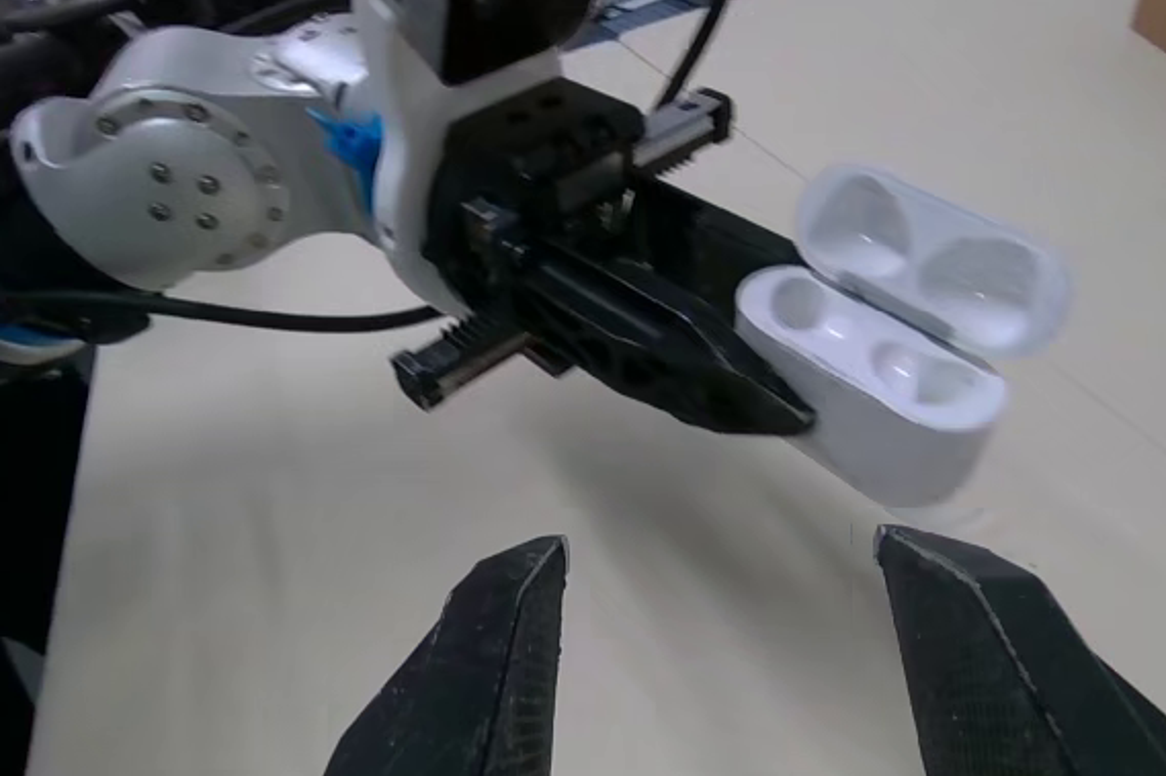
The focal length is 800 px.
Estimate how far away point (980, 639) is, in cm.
7.3
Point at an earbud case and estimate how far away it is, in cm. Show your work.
Pixel: (917, 289)
Opposite edges: (810, 452), (962, 209)
Apparent size = √((962 - 810)² + (452 - 209)²) = 287 px
True size ≈ 5.0 cm
Depth = focal length · true size / apparent size = 800 · 5.0 / 287 = 13.9 cm
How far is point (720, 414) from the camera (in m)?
0.154
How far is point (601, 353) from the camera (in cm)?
16.6
